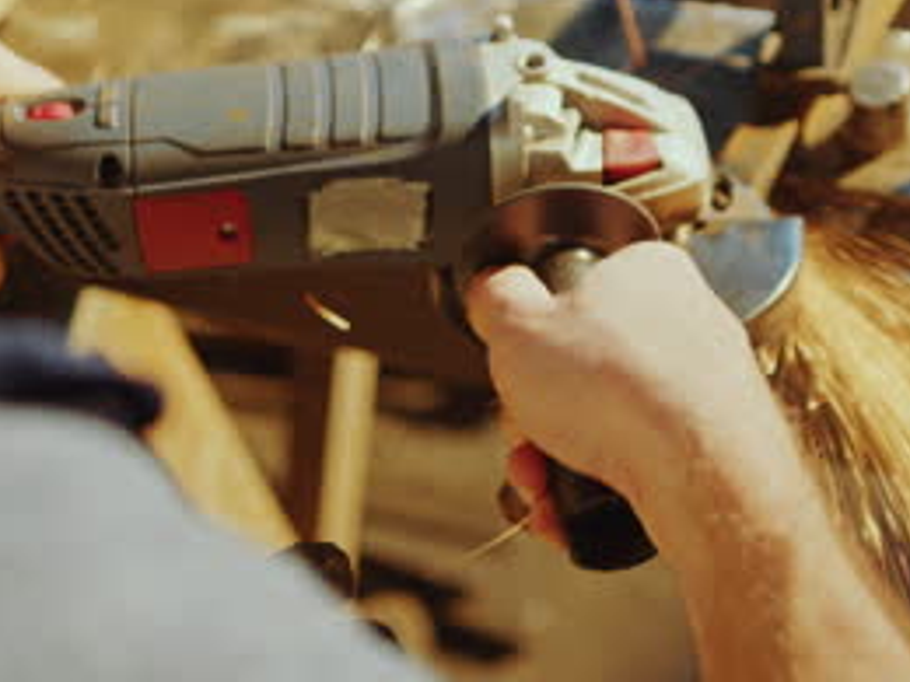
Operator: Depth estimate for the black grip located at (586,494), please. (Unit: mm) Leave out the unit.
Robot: 812
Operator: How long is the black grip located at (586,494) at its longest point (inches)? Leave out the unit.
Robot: 4.7
